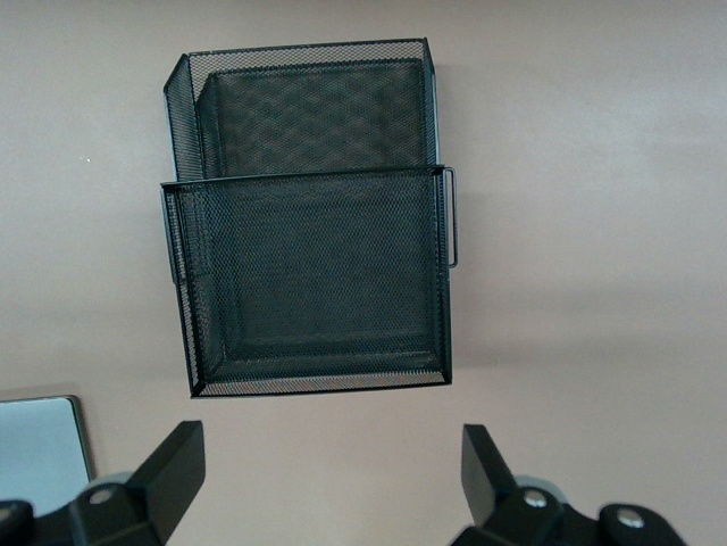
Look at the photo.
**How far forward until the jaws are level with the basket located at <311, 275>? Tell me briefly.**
Close to 379 millimetres.

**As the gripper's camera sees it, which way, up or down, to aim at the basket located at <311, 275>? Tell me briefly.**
Up, in the camera frame.

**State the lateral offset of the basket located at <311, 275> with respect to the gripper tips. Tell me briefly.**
Around 52 millimetres to the left.

